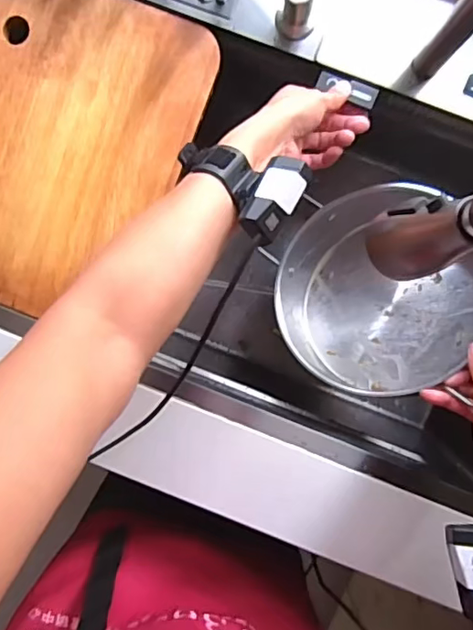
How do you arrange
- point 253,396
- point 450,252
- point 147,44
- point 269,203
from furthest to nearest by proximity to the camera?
point 253,396, point 147,44, point 269,203, point 450,252

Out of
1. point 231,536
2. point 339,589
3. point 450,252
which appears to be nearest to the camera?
point 450,252

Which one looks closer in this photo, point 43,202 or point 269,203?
point 269,203

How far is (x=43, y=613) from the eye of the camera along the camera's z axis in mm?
553

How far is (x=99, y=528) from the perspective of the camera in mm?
696

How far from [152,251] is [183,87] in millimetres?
278

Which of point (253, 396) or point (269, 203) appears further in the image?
point (253, 396)

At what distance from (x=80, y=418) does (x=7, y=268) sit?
1.175ft

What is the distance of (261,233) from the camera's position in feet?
1.397

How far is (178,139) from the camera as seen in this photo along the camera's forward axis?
0.575 m

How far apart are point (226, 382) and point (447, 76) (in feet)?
1.308

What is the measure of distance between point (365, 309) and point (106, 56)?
1.361ft

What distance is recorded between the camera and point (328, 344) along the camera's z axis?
2.290 feet

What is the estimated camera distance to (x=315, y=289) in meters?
0.720

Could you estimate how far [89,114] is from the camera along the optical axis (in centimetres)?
57.0

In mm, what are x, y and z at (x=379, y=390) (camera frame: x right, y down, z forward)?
(166, 88, 669)

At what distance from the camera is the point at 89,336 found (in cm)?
31.6

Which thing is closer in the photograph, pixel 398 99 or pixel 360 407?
pixel 398 99

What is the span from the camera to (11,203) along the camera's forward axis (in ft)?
1.898

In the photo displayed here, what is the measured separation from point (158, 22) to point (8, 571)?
52.9 cm

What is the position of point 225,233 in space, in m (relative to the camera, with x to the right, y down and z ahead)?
(-0.009, -0.065, 0.438)

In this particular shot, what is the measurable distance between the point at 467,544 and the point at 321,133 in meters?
0.401

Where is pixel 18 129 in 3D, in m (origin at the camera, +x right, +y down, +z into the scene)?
(-0.234, -0.200, 0.574)
